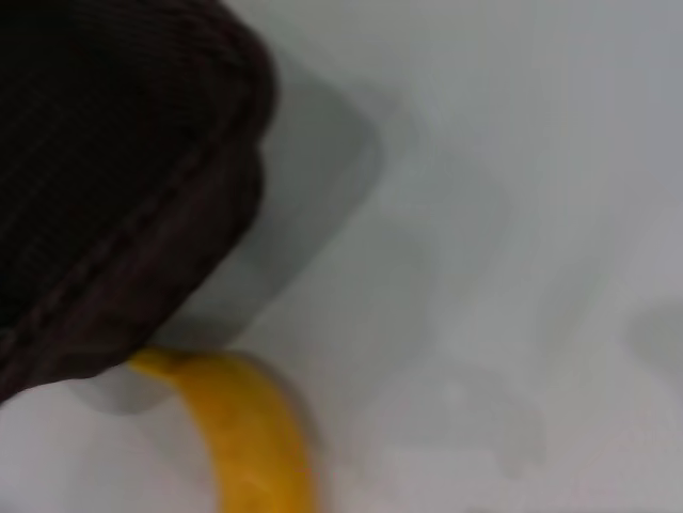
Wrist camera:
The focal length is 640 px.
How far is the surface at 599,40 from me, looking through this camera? Approximately 314mm
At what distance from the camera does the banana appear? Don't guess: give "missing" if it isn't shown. Approximately 267mm
